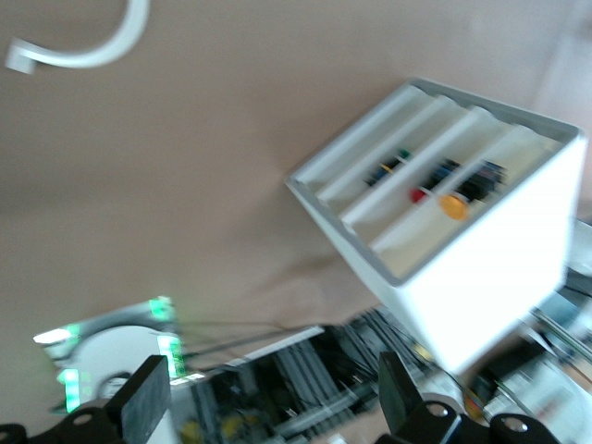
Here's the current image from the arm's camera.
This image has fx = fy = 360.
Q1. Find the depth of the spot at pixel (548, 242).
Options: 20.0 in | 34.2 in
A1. 20.0 in

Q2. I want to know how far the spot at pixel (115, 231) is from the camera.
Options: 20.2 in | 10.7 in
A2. 20.2 in

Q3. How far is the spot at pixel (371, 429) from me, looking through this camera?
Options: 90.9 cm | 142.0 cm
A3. 142.0 cm

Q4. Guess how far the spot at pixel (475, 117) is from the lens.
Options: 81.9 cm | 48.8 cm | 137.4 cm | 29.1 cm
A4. 48.8 cm

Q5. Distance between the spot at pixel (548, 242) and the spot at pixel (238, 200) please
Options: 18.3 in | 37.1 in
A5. 18.3 in

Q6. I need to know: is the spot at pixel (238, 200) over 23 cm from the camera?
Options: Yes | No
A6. Yes

